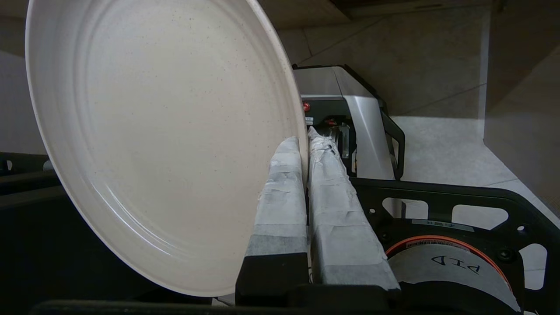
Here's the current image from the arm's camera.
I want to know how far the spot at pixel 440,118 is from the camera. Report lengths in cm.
99.3 cm.

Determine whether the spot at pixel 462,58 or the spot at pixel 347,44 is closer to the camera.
The spot at pixel 462,58.

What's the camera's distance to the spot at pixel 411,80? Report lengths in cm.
99.8 cm.

